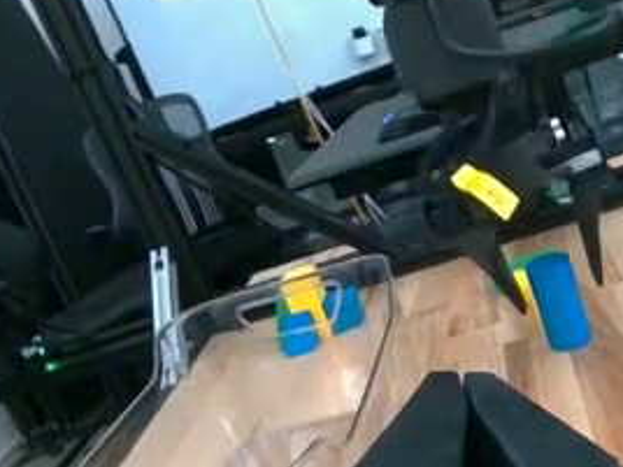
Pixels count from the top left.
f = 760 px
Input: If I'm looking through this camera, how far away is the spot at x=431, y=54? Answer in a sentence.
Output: The camera sees the spot at x=431, y=54 at a depth of 0.404 m.
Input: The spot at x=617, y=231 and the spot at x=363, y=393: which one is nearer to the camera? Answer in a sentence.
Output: From the camera's viewpoint, the closer of the spot at x=617, y=231 and the spot at x=363, y=393 is the spot at x=363, y=393.
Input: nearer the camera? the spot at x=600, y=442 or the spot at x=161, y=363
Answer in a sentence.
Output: Between the spot at x=161, y=363 and the spot at x=600, y=442, the nearer to the camera turns out to be the spot at x=600, y=442.
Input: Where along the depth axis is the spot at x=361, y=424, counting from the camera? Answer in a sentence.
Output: The estimated depth of the spot at x=361, y=424 from the camera is 0.515 m.
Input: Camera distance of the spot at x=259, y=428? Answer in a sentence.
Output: Relative to the camera, the spot at x=259, y=428 sits at a depth of 0.573 m.
